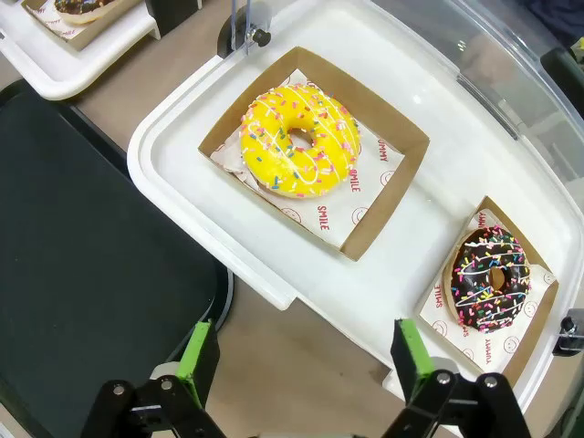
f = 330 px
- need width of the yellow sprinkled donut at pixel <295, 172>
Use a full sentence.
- Edge to edge, the yellow sprinkled donut at pixel <295, 172> spans 88 mm.
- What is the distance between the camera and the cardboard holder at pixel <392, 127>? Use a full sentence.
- Along the camera's viewing axis, the cardboard holder at pixel <392, 127> is 266 mm out.
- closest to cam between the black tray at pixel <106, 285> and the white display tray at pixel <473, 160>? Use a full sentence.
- Of the black tray at pixel <106, 285> and the white display tray at pixel <473, 160>, nearest the camera position is the black tray.
